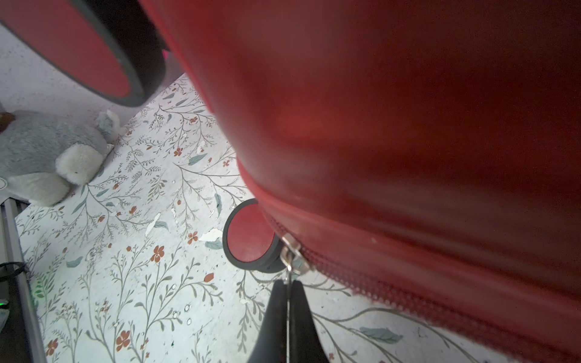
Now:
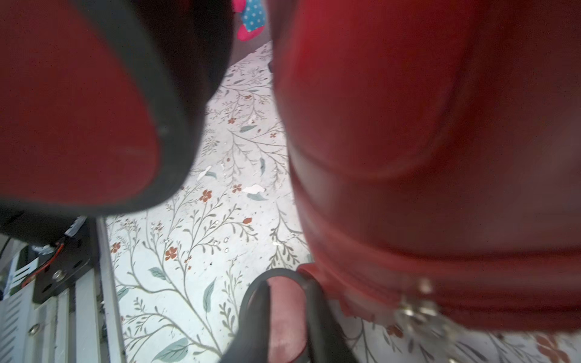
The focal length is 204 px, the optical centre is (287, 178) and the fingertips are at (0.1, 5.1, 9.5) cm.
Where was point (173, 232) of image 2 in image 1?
[123, 310]
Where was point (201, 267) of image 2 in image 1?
[162, 351]
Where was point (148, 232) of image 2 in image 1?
[92, 317]
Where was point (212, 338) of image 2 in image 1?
out of view
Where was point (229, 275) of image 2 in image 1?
[195, 354]
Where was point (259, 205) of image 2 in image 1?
[220, 254]
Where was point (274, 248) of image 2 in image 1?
[243, 307]
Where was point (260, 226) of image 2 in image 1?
[223, 281]
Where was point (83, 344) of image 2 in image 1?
out of view
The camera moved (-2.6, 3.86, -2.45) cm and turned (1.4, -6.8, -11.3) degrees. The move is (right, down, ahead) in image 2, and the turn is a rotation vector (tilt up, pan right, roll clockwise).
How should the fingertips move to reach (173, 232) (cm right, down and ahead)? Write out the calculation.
Match in image 1: (123, 310)
Lens distortion: small, but non-square pixels can throw off triangulation
Depth by eye ≈ 26.0 cm
Right of the camera ≈ -14.6 cm
Down from the camera ≈ 6.5 cm
From the fingertips = (right, down, depth) − fingertips = (-14.6, 6.5, 26.0) − (0.1, 5.1, 9.5) = (-14.7, 1.4, 16.5) cm
If I closed now, would that point be between the fingertips? no
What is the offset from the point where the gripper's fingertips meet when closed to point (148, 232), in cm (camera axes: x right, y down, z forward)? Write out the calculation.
Match in image 1: (92, 317)
Lens distortion: small, but non-square pixels can throw off triangulation
Depth by eye ≈ 27.1 cm
Right of the camera ≈ -18.6 cm
Down from the camera ≈ 6.8 cm
From the fingertips = (right, down, depth) − fingertips = (-18.6, 6.8, 27.1) − (0.1, 5.1, 9.5) = (-18.7, 1.7, 17.6) cm
If I closed now, would that point be between the fingertips? no
